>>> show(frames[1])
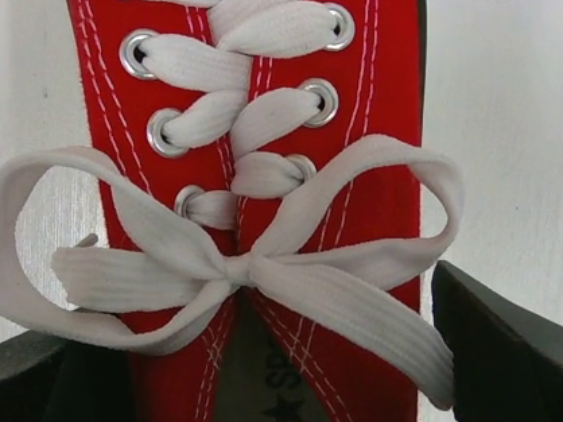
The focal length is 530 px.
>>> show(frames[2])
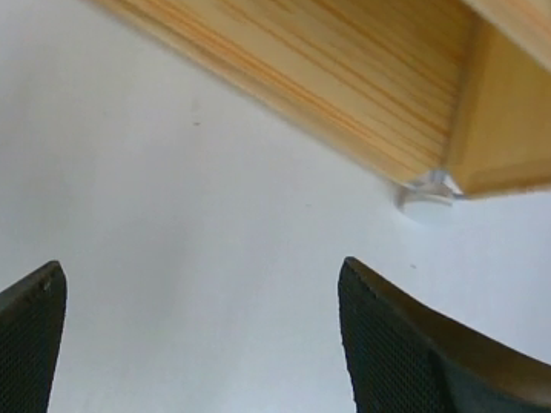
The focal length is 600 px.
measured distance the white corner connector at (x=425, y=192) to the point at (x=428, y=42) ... 0.105 m.
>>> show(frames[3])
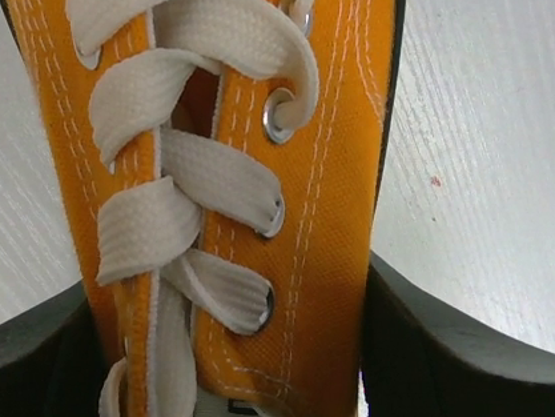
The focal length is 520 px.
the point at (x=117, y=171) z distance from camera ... 0.075 m.
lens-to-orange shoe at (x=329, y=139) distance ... 0.088 m.
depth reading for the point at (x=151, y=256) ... 0.072 m.
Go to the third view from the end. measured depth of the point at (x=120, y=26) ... 0.103 m.
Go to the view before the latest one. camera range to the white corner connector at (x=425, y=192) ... 0.397 m.
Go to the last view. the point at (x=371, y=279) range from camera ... 0.105 m.
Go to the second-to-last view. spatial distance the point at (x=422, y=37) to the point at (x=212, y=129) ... 0.169 m.
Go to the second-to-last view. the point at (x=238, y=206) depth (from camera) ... 0.347 m.
